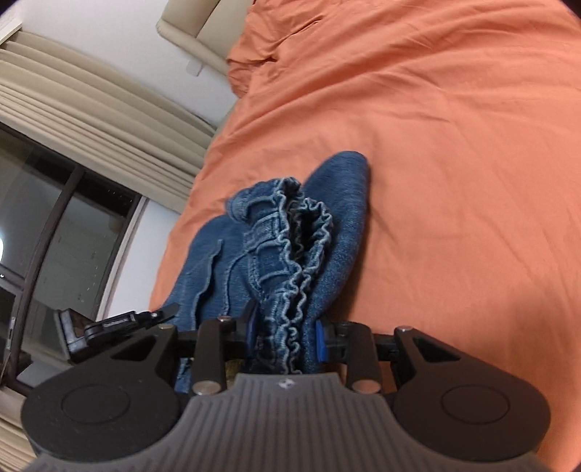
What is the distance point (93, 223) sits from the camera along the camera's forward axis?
1.429 m

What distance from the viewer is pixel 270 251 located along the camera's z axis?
0.137 meters

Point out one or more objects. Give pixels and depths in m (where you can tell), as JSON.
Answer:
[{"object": "bed", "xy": [453, 163], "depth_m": 0.126}, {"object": "dark window", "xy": [54, 236]}, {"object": "pants", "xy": [286, 254], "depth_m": 0.129}]

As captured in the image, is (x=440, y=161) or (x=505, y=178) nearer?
(x=505, y=178)

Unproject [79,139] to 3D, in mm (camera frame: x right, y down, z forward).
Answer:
(-1089, -543, 1022)

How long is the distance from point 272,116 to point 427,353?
1.140ft

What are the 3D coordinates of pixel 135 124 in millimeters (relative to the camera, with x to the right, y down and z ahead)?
(-855, -671, 1238)

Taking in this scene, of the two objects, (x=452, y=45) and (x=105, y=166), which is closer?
(x=452, y=45)

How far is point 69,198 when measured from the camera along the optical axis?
1208 millimetres

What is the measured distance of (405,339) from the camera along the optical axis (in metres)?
0.080

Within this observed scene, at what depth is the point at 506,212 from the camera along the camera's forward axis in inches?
3.67

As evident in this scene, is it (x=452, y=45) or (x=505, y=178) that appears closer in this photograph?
(x=505, y=178)

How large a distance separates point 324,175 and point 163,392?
152 millimetres

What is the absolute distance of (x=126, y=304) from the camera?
1178 mm

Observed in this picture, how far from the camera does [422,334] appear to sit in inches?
3.24

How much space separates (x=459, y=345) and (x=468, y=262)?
0.037 meters

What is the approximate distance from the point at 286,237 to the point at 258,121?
0.303m

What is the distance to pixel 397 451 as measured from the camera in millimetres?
35
